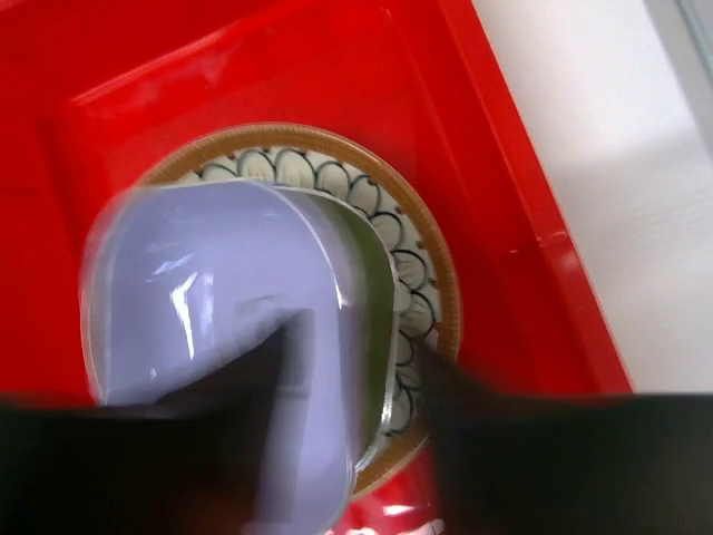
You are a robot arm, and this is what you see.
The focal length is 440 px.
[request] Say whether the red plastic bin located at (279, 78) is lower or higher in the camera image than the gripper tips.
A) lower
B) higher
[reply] B
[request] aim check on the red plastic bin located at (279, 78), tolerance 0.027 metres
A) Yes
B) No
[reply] B
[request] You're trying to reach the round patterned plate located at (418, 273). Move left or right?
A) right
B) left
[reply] A
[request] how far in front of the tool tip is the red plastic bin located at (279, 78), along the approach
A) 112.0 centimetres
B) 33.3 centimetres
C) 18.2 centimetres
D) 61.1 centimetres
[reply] C
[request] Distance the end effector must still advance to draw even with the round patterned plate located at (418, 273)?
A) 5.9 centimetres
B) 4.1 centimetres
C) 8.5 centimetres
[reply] A
